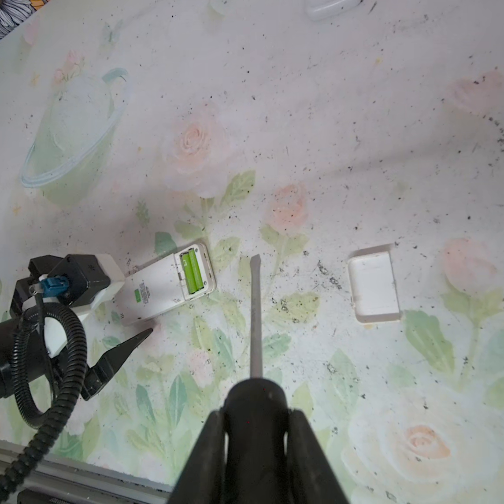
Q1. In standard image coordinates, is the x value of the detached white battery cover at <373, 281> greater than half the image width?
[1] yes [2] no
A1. 1

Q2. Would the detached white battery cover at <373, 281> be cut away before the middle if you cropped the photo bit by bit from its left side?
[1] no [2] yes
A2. 1

